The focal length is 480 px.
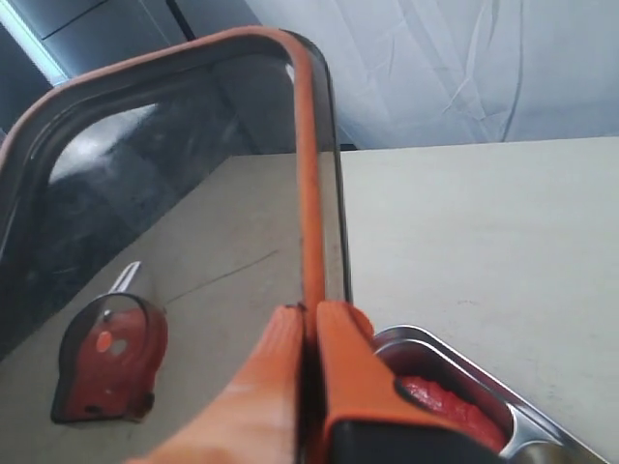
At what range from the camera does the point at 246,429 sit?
68 millimetres

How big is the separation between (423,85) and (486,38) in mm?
131

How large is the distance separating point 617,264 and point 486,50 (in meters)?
0.351

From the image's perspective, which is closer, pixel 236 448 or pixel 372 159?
pixel 236 448

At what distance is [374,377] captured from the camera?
82 mm

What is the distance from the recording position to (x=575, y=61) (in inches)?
23.36

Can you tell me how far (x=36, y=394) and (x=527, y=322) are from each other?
1.230 feet

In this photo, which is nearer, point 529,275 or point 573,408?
point 573,408

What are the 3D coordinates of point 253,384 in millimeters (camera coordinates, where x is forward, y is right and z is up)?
(81, -9, -29)

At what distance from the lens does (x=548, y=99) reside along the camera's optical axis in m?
0.649

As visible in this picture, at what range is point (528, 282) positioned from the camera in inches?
17.82

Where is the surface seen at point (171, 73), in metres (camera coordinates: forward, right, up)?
(0.238, -0.067, 0.069)

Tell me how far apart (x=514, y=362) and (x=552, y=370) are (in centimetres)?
2.9

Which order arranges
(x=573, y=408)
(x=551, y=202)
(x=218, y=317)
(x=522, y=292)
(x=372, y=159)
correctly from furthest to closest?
(x=372, y=159), (x=551, y=202), (x=522, y=292), (x=573, y=408), (x=218, y=317)

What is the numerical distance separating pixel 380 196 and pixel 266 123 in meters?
0.488

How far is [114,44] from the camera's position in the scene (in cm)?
184.5

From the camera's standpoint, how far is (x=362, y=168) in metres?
0.794

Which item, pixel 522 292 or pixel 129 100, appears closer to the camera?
pixel 129 100

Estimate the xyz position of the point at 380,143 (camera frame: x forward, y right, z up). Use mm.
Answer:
(902, 138, 131)

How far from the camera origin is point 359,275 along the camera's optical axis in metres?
0.575

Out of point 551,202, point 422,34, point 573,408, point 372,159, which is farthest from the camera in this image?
point 372,159

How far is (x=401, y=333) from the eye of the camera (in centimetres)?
38.9

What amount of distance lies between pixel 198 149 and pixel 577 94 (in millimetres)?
571
